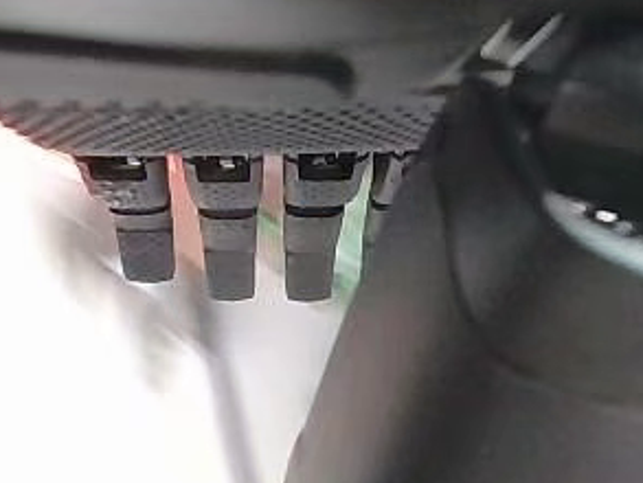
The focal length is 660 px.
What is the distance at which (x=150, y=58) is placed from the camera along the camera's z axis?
0.214ft

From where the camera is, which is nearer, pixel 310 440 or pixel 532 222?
pixel 532 222

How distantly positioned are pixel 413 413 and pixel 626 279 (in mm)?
26

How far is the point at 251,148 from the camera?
9.7 cm

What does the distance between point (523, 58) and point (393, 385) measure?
0.036 meters

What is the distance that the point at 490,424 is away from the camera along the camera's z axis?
2.64 inches

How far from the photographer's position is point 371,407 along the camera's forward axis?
0.255 feet

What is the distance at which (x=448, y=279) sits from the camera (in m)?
0.069

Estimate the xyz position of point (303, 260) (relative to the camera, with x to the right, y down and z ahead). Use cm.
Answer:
(-0.5, 0.5, 16.9)

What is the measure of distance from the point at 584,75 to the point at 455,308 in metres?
0.024

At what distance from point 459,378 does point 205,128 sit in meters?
0.046

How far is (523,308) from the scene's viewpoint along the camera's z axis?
6.2cm

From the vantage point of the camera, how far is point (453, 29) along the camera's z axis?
0.211 ft

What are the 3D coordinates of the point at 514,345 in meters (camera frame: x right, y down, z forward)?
(0.018, 0.010, 0.064)

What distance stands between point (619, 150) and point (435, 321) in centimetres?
2.3

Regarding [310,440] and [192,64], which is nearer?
[192,64]

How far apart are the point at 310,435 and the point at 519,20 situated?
0.061m

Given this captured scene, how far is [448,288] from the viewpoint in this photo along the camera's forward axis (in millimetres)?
69

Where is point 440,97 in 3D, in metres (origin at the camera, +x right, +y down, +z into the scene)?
(0.013, -0.016, 0.077)

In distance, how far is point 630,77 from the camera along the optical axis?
62 millimetres
